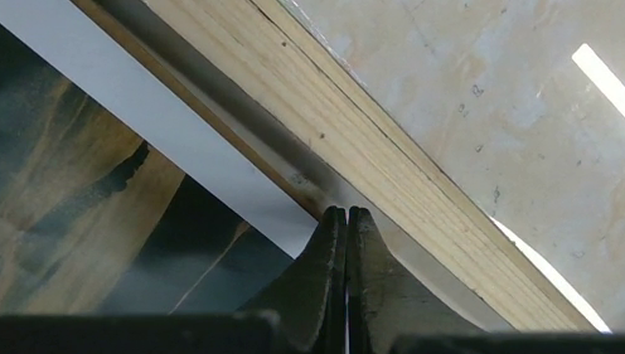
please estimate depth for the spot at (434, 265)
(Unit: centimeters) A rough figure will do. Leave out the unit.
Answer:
18
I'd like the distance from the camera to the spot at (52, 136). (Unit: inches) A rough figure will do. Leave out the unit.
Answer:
5
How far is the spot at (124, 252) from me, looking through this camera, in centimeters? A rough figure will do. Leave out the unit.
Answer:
14
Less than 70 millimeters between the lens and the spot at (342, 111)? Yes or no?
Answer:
no
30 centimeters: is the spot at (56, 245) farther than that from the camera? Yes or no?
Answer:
no
